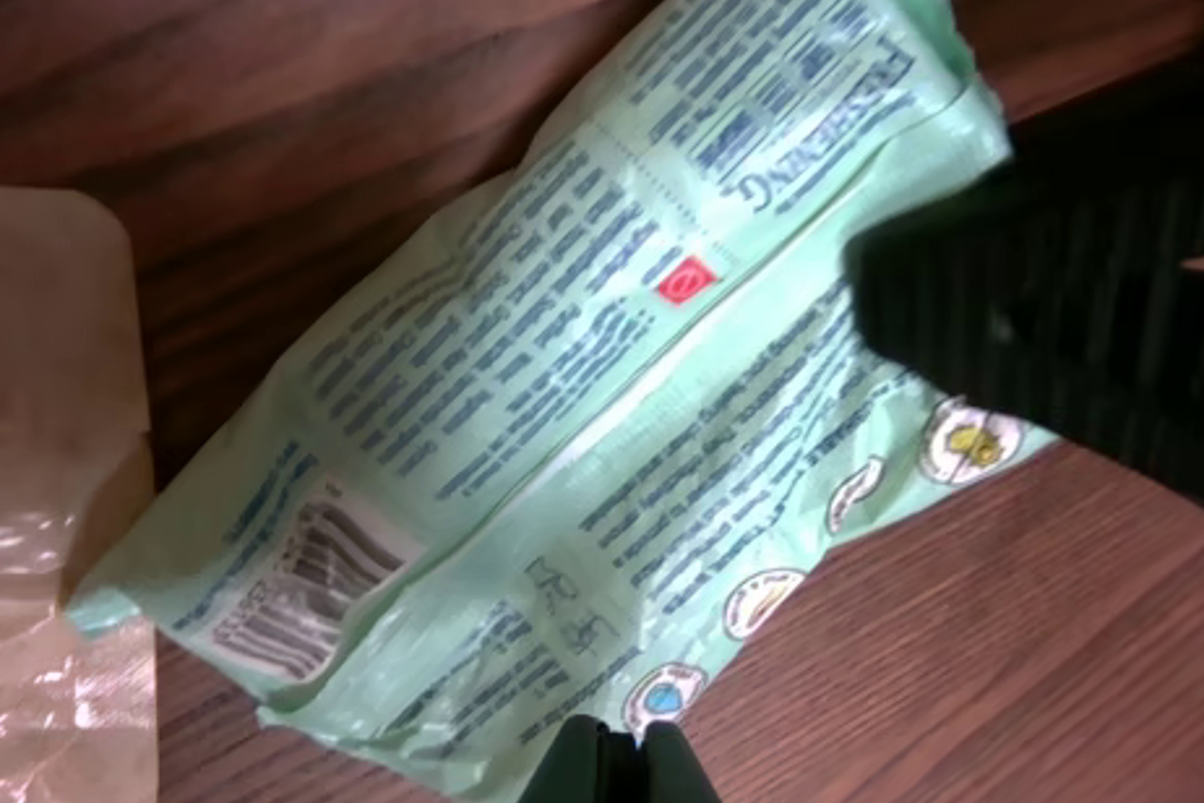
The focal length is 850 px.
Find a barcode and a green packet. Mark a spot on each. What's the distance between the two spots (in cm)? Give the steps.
Barcode: pixel (280, 632), depth ≈ 10.2 cm
Green packet: pixel (522, 494), depth ≈ 9.9 cm
Gap across the image ≈ 3.4 cm
Depth gap = 10.2 - 9.9 = 0.3 cm
Total distance = √(gap across the image² + depth gap²) = √(3.4² + 0.3²) = 3.4 cm
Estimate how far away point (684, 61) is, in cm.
8.3
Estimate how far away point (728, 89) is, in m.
0.083
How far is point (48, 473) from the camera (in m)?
0.098
